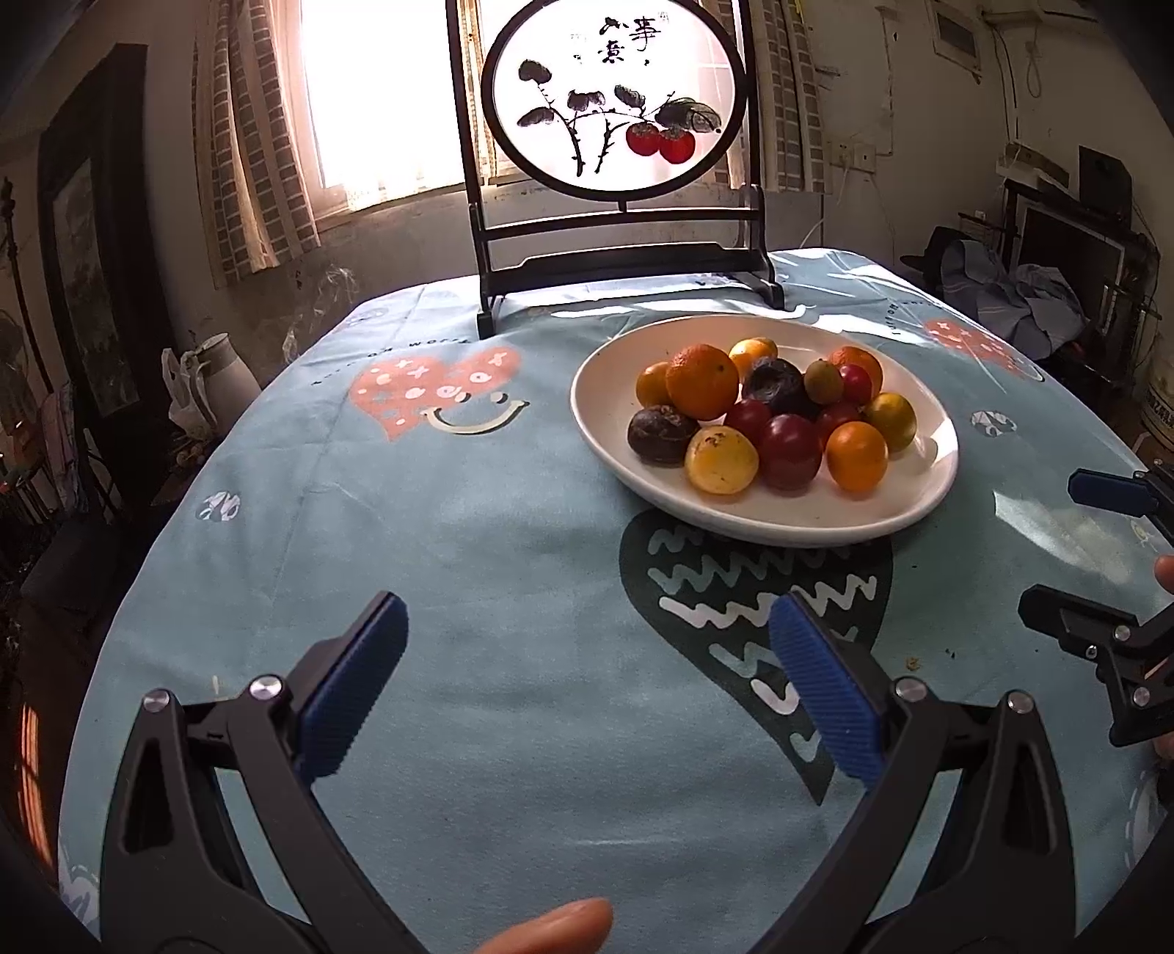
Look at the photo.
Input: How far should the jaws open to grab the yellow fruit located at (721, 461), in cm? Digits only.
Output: 3.8
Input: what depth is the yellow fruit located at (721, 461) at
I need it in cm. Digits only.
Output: 21.4
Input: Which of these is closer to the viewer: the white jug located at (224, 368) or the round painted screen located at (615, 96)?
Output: round painted screen
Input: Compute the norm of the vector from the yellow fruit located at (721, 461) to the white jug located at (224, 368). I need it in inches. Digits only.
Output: 38.5
